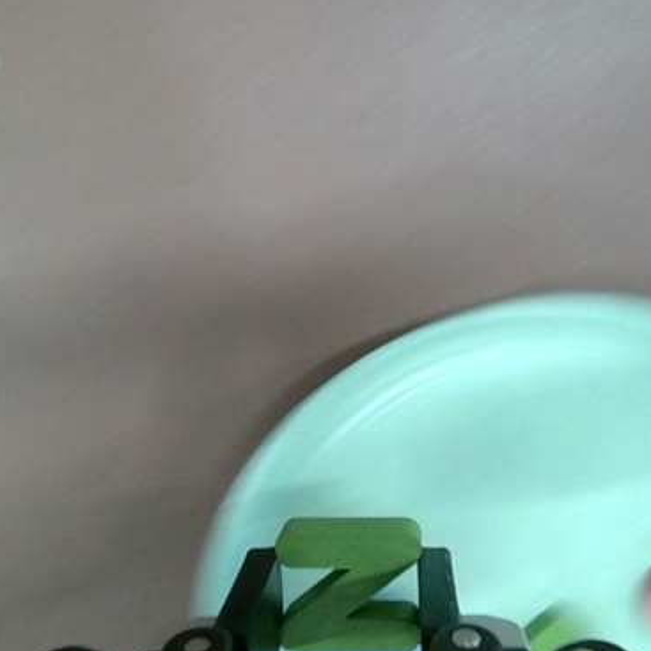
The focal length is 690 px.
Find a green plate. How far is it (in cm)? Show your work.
Pixel: (563, 439)
Edge pixels: (531, 620), (611, 296)
Span in the image = √((611 - 531)² + (620 - 296)²) = 334 px
True span ≈ 10.9 cm
Distance from the camera = focal length · true span / span in the image = 690 · 10.9 / 334 = 22.5 cm
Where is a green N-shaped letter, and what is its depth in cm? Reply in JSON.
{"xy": [366, 552], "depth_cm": 15.0}
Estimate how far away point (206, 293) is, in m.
0.204
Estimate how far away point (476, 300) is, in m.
0.208
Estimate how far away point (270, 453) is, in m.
0.187
